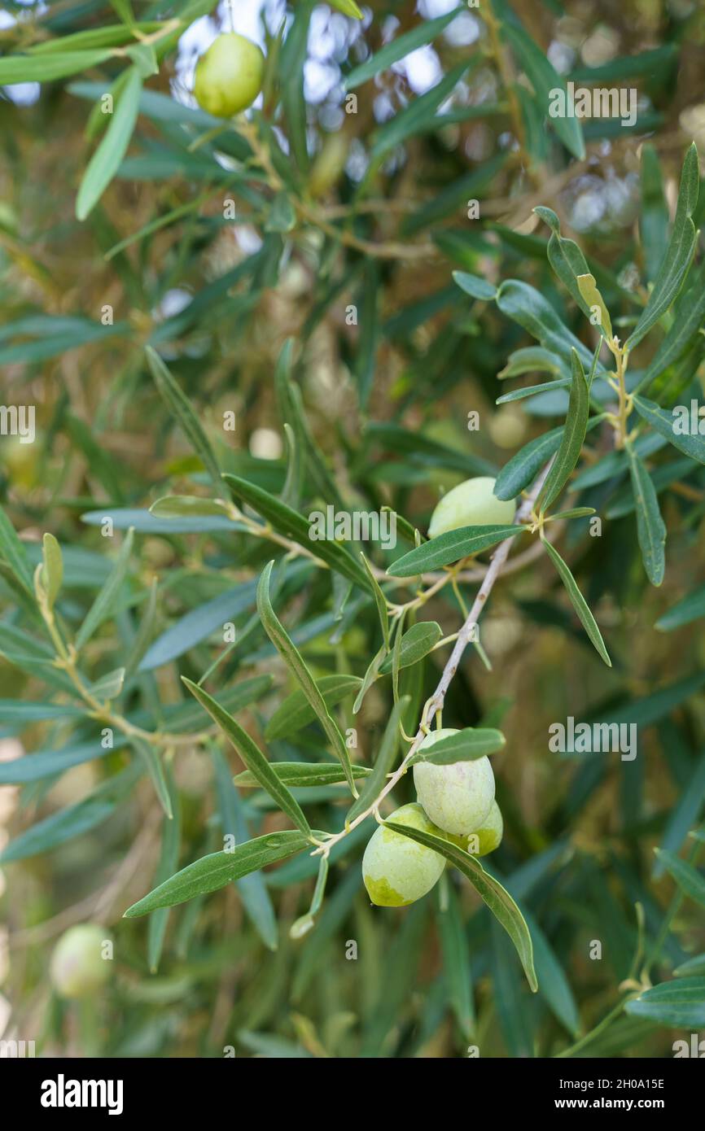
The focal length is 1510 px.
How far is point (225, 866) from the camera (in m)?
0.331
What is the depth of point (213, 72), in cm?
43.2
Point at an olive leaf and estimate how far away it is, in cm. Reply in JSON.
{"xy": [300, 672], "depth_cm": 33.6}
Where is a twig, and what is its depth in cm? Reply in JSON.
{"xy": [450, 664], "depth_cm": 32.5}
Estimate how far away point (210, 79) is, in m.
0.433
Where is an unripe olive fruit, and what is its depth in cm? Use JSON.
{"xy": [455, 789], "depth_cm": 31.4}
